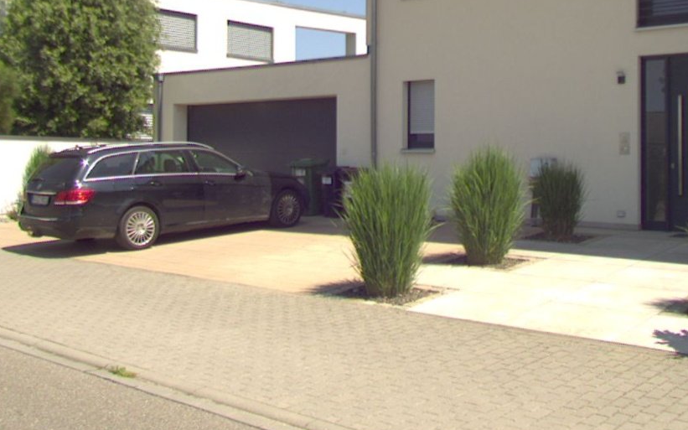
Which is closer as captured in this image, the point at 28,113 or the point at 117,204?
the point at 117,204

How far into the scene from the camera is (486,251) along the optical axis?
9.96 m

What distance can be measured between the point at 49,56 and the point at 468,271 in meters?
12.1

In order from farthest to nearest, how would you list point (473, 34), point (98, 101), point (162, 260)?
point (98, 101)
point (473, 34)
point (162, 260)

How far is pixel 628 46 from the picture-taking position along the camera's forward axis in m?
12.3

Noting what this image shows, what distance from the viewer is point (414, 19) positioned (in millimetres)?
14688

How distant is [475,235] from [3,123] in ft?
37.2

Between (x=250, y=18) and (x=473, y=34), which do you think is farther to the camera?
(x=250, y=18)

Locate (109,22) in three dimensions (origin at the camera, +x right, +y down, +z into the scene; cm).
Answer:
(-546, -436, 1905)

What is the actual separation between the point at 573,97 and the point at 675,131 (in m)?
1.57

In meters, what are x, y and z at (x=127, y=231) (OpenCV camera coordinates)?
(-3.07, 0.22, 11.93)

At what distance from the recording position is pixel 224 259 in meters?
11.1

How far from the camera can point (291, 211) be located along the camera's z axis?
14.0 m

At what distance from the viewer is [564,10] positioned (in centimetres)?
1290

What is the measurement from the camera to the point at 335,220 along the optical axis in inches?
595

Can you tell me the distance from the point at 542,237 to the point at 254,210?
4.60m

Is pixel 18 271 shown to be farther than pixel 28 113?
No

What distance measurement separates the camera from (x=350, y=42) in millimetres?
31501

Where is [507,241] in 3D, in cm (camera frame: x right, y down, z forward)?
(192, 29, 992)

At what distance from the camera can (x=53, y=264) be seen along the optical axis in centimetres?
1120

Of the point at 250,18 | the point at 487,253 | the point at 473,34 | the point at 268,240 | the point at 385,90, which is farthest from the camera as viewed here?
the point at 250,18

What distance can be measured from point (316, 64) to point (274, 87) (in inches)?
47.3

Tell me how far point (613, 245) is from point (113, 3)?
496 inches
